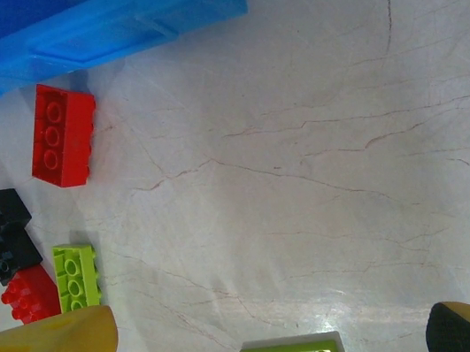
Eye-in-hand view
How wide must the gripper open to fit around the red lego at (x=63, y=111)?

~1.5 inches

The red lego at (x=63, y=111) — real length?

~2.5 inches

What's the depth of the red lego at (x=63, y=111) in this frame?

~8.9 inches

